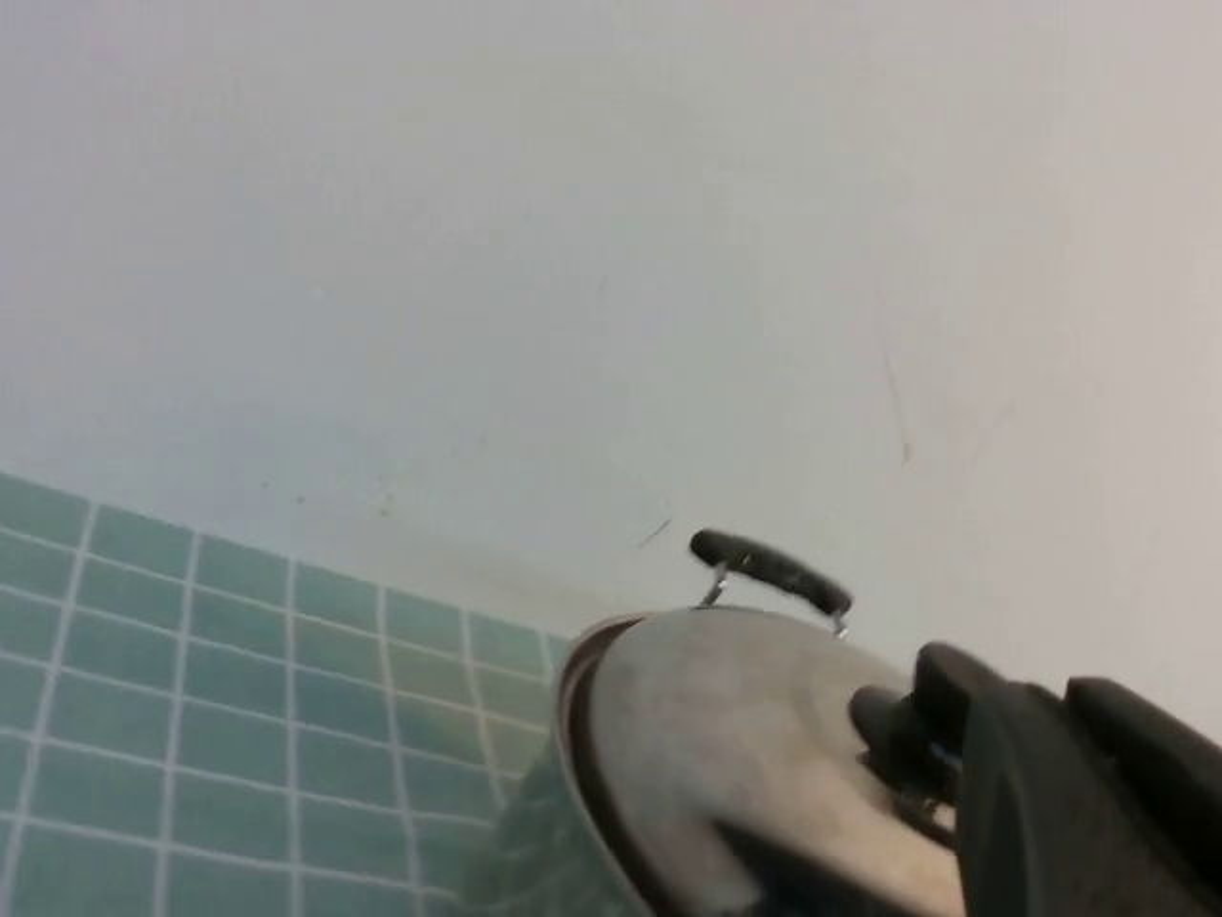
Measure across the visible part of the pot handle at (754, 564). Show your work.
Real size ~ 7.9 cm
Endpoints: (695, 535), (846, 609)
Size in the image = sqrt((846 - 695)**2 + (609 - 535)**2) = 168 px
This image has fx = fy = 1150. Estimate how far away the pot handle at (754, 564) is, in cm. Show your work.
Distance from the camera = focal length * real size / size in the image = 1150 * 7.9 / 168 = 54.1 cm
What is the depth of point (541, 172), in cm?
53.3
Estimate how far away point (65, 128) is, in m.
0.492
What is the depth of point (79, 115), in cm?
49.0
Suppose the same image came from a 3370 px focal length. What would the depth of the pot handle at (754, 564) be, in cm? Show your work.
Distance from the camera = focal length * real size / size in the image = 3370 * 7.9 / 168 = 158.5 cm
